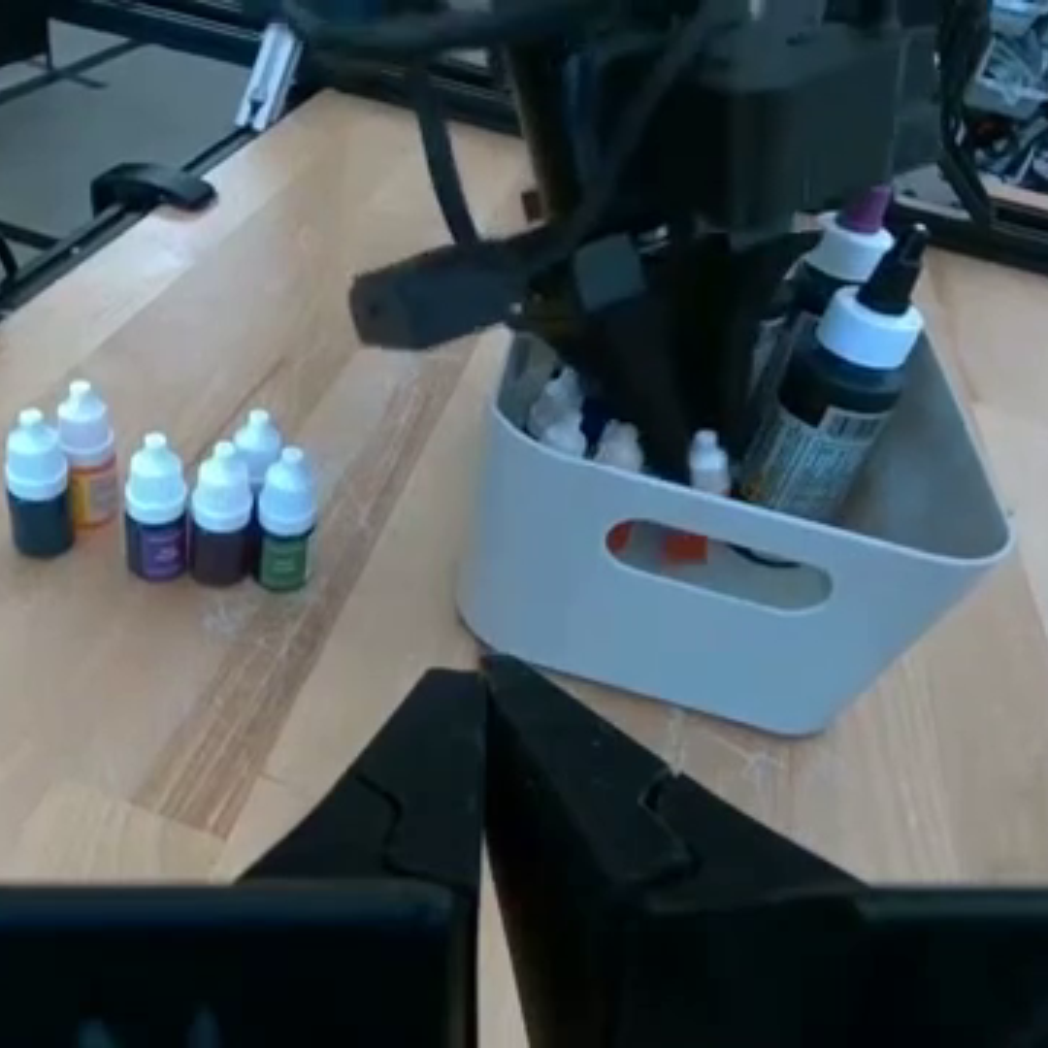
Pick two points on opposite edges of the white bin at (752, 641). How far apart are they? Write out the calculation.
Actual span ≈ 13.5 cm
Edges: (474, 533), (1012, 544)
Span in pixels = √((1012 − 474)² + (544 − 533)²) = 538 px
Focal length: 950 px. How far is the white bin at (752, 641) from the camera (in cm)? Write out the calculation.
Distance from the camera = focal length × actual span ÷ span in pixels = 950 × 13.5 ÷ 538 = 23.8 cm
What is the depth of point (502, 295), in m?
0.251
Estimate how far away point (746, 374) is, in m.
0.301
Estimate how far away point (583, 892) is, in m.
0.067
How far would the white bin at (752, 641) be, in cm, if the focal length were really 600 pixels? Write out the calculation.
Distance from the camera = focal length × actual span ÷ span in pixels = 600 × 13.5 ÷ 538 = 15.1 cm
